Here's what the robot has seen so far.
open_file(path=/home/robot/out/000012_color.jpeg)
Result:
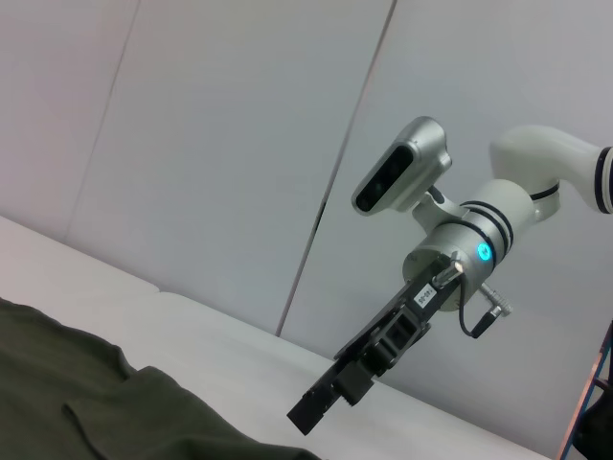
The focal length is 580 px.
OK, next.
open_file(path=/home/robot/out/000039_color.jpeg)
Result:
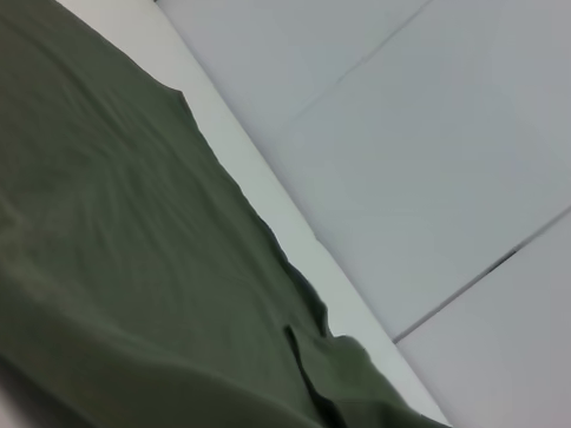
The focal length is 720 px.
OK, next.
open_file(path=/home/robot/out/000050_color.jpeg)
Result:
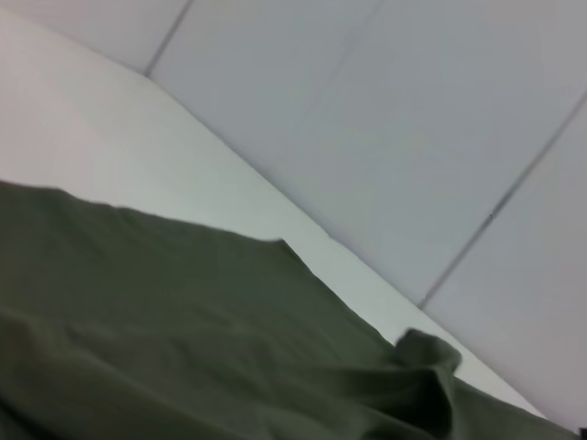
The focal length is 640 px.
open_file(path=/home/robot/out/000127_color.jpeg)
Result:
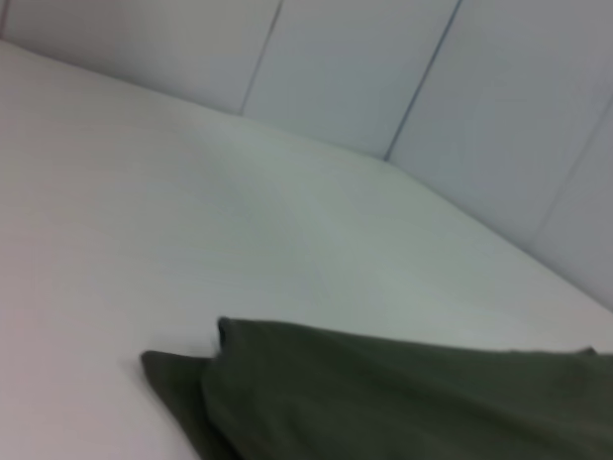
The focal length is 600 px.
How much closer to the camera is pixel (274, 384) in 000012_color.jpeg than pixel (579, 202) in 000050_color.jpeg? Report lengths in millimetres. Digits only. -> 266
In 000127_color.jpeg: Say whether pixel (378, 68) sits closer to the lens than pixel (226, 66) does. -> no
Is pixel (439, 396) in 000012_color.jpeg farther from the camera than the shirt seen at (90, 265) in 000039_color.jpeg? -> yes
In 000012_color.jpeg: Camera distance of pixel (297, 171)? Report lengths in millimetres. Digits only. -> 850
